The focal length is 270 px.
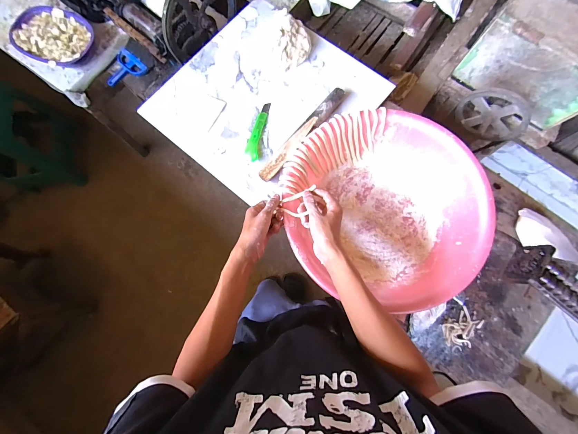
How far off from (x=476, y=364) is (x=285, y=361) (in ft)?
1.59

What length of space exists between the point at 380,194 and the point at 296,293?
29.72 inches

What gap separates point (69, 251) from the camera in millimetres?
1508

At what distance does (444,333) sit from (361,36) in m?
1.27

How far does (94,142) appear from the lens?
1596 millimetres

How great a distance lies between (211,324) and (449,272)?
0.46 meters

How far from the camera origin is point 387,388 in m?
0.33

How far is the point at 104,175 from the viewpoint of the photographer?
1.62 m

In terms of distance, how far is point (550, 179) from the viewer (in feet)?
4.78

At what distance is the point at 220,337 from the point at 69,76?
1.23m

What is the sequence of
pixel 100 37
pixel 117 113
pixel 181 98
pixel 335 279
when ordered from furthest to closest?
1. pixel 117 113
2. pixel 100 37
3. pixel 181 98
4. pixel 335 279

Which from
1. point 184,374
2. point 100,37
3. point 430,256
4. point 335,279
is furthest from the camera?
point 100,37

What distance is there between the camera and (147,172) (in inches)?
63.65

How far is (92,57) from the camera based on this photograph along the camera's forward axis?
42.96 inches

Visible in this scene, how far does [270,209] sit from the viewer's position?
20.78 inches

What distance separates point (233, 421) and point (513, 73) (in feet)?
3.65

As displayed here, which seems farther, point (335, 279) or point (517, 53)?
point (517, 53)

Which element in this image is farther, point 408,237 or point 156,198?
point 156,198

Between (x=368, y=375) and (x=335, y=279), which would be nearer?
(x=368, y=375)

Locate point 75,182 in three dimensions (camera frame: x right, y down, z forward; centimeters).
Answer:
(-122.9, -20.0, 156.7)

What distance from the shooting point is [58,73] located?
3.485 ft

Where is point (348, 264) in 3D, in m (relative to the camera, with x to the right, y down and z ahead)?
(0.100, 0.080, 0.461)

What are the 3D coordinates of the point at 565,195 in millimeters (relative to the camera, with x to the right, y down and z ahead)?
(1505, -116, 1483)
